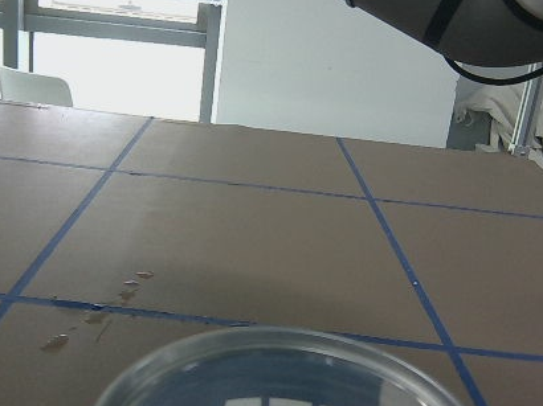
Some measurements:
Question: please estimate depth for the point at column 208, row 192
Reply in plain English.
Answer: 88.6 cm, roughly.

Question: So how far is the point at column 436, row 175 from the point at column 412, row 340? Reply in plain English.
Answer: 61.4 cm

Question: Please identify which of the point at column 436, row 175 and the point at column 3, row 369 is nearest the camera. Reply in plain English.
Answer: I'd say the point at column 3, row 369.

Question: What distance is the point at column 511, row 179 from the camera at? Reply in plain English.
Answer: Its depth is about 118.0 cm.

